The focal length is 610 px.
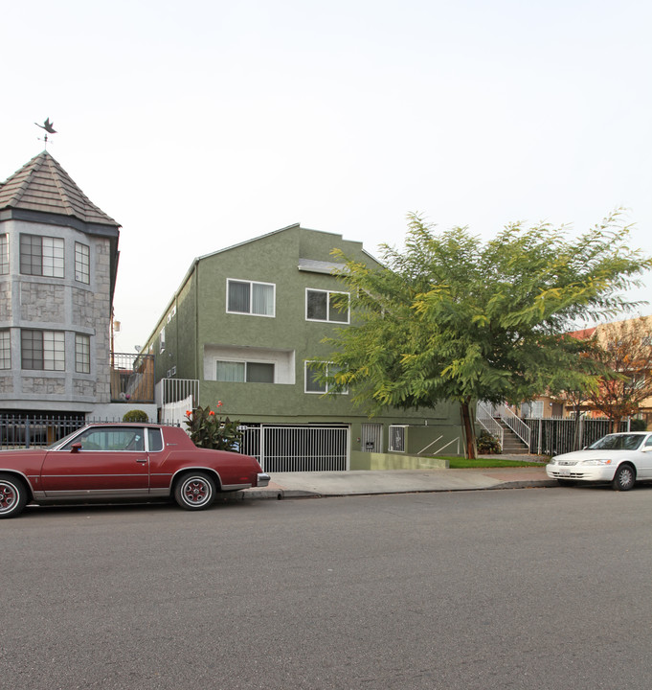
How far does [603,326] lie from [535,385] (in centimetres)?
1000

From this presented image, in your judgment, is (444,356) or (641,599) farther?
(444,356)

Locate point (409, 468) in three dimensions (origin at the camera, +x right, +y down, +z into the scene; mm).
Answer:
(2642, 3902, 19438)

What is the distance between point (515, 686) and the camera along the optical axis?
3.66 metres

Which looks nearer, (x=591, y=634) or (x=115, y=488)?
(x=591, y=634)

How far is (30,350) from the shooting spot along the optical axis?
19.3 m

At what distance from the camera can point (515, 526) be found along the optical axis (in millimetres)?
8922

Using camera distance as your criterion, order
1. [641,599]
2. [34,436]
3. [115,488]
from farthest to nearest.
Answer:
1. [34,436]
2. [115,488]
3. [641,599]

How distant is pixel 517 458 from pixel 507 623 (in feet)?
62.7

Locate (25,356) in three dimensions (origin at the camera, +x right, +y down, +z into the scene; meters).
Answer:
(-9.42, 0.34, 19.20)

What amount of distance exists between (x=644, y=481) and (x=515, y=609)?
11970mm

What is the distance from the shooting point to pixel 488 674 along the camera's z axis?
3820mm

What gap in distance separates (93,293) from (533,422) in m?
17.4

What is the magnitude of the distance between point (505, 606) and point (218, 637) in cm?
241

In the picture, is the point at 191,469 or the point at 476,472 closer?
the point at 191,469

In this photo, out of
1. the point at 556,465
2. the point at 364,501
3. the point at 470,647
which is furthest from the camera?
the point at 556,465

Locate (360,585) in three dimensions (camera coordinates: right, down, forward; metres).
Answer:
(0.32, 2.23, 5.70)

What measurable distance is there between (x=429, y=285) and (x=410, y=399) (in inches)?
143

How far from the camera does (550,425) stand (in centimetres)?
2433

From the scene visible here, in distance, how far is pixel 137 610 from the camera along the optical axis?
488 cm

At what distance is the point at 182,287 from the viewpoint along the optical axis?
24.9 metres

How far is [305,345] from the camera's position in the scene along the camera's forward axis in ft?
74.7

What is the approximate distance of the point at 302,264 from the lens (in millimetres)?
23172
